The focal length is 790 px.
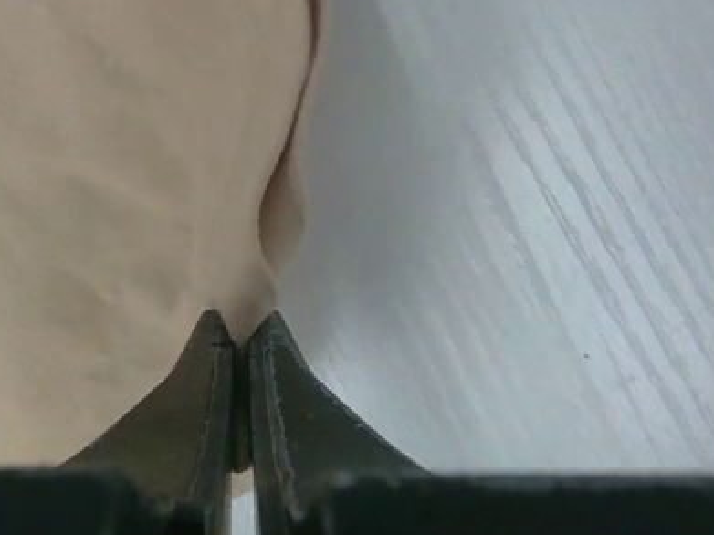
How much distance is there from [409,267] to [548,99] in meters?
0.046

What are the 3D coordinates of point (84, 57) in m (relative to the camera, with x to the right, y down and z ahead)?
(-0.062, -0.048, 0.171)

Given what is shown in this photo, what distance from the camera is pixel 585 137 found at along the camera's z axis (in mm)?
170

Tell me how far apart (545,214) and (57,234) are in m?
0.112

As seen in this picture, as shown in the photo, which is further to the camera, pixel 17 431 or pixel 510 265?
pixel 17 431

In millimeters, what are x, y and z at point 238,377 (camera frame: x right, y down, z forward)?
(-17, 15, 111)

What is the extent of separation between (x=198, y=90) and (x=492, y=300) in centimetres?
8.0

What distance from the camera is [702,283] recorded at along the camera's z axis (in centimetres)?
17.6

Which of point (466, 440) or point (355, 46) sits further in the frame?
point (466, 440)

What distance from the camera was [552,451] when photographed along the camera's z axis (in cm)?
18.8

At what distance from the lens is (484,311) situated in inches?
7.11

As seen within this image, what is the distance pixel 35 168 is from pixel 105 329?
43 mm

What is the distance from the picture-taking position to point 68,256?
0.184 meters

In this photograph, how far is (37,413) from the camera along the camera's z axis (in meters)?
0.197

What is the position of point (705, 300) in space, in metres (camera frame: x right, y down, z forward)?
(0.072, 0.007, 0.177)

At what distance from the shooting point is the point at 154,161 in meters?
0.176

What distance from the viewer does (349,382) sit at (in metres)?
0.186

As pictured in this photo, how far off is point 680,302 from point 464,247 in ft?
0.151

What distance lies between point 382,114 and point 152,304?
7.0 centimetres

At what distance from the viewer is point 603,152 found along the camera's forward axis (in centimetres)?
17.0
